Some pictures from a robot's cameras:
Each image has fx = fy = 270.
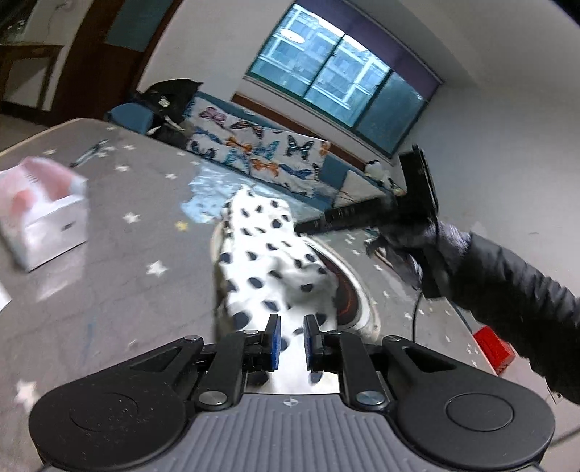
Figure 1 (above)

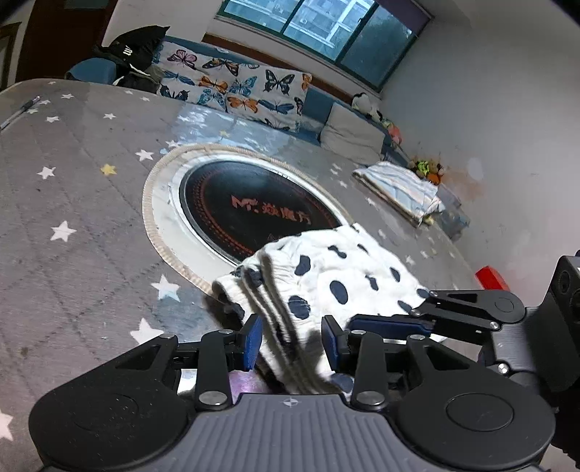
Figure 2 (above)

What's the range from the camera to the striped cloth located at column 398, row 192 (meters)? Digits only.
0.60
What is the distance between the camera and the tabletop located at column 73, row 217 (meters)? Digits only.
0.18
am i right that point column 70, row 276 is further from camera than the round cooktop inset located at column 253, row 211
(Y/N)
N
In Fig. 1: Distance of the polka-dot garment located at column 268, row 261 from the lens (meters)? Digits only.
0.40
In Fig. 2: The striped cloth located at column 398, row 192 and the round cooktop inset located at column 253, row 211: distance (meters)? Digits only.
0.43
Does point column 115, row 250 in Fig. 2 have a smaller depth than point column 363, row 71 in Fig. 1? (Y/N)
Y
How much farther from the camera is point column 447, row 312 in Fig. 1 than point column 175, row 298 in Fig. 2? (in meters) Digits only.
0.52
